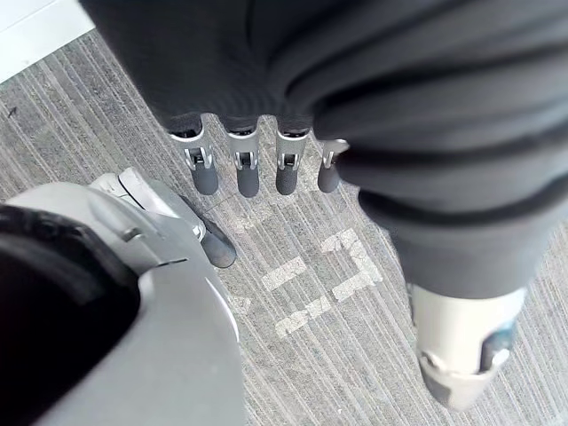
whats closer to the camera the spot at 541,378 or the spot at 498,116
The spot at 498,116
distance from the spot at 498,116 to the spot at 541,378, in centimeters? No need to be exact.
107cm
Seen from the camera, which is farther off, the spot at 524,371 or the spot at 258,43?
The spot at 524,371
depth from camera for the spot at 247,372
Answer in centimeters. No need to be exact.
60cm
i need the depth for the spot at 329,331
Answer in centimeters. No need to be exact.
62cm
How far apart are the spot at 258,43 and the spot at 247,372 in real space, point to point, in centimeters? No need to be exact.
67cm
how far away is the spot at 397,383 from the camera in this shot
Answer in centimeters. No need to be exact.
66cm
